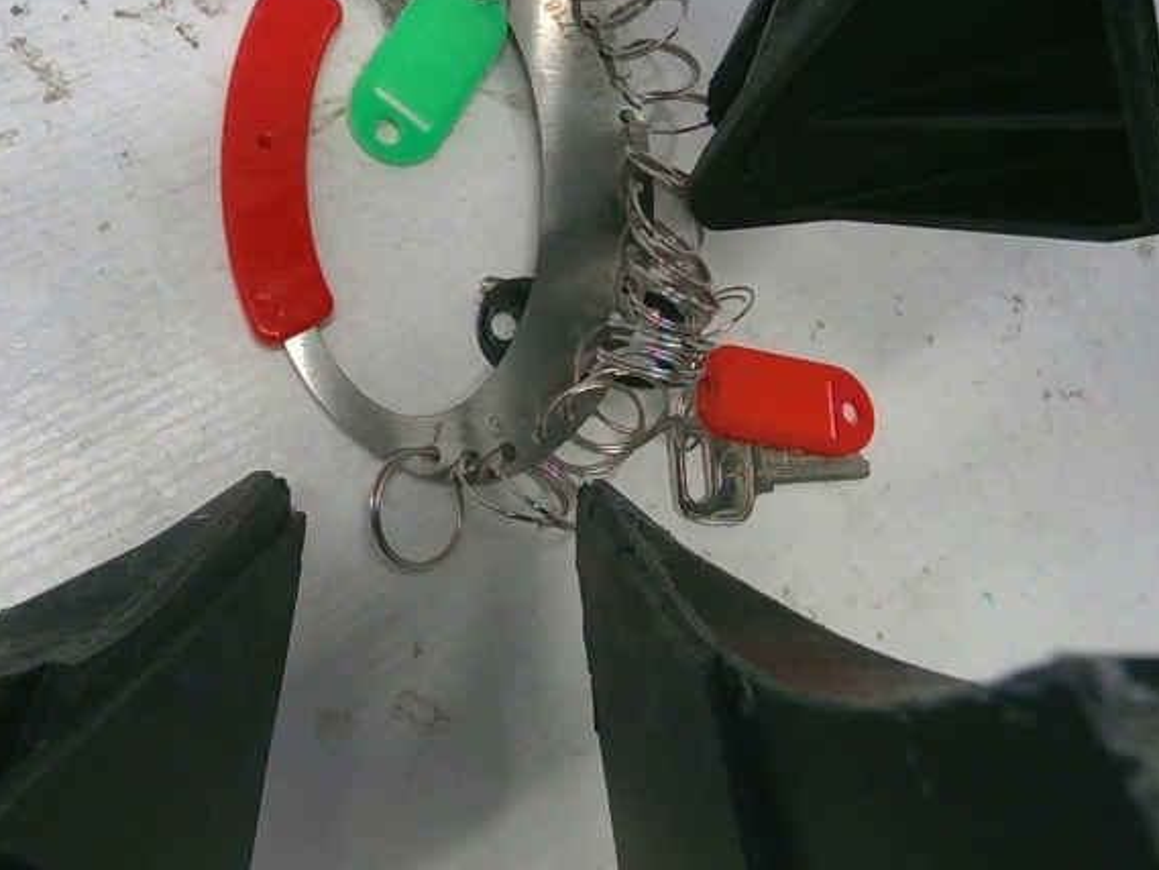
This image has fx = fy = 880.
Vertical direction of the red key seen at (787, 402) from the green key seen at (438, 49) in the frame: down
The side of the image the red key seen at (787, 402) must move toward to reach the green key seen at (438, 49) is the left.
